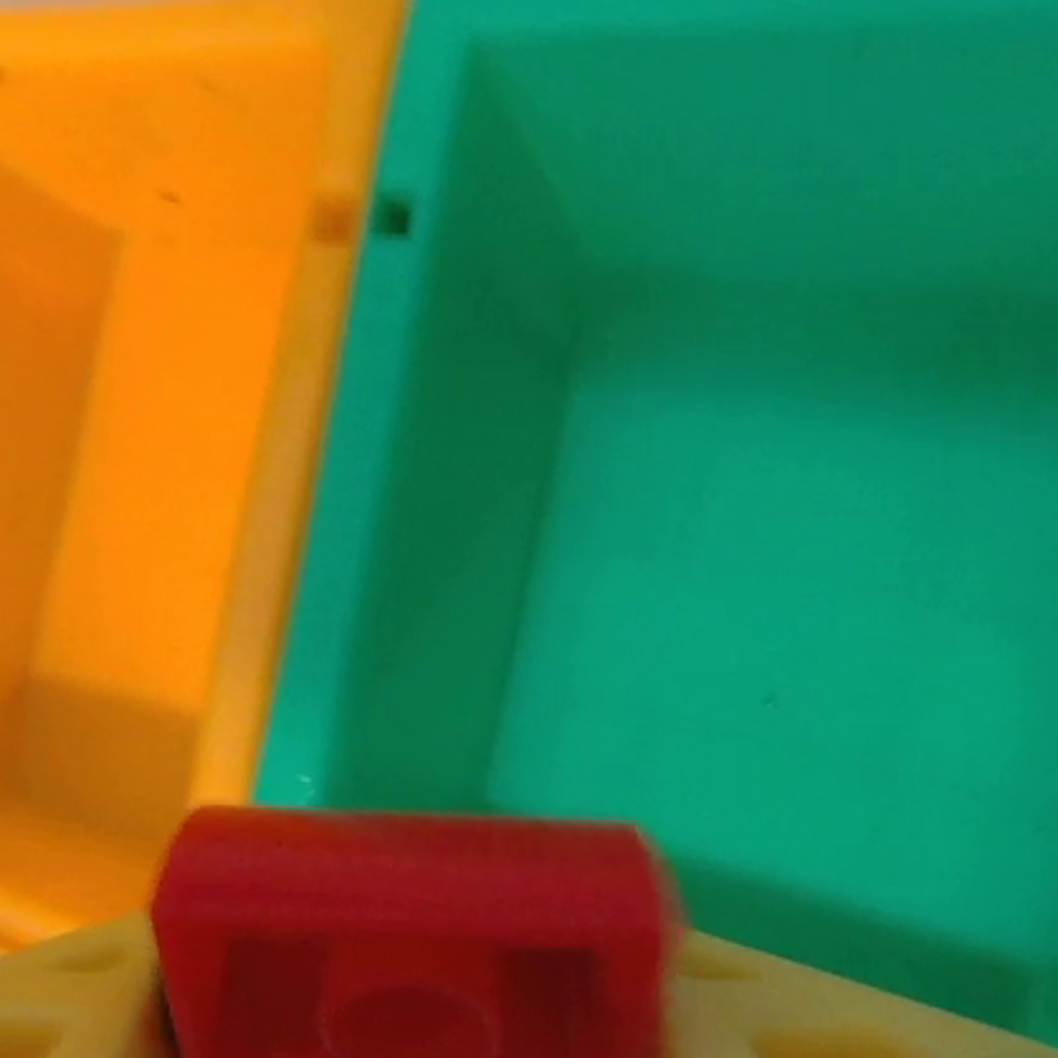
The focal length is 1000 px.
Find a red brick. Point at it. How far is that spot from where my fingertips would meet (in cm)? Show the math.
Where the fingertips would meet: at (401, 958), depth ≈ 9.4 cm
Red brick: at (406, 1011), depth ≈ 7.2 cm
Forward = object depth - fingertip depth = 7.2 - 9.4 = -2.2 cm
Right of the fingertips ≈ 0.0 cm
Down from the fingertips ≈ -0.4 cm
Distance = √(forward² + right² + down²) = √((-2.2)² + 0.0² + (-0.4)²) = 2.2 cm
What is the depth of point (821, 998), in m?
0.073
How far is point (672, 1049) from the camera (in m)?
0.068
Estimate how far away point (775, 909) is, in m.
0.177
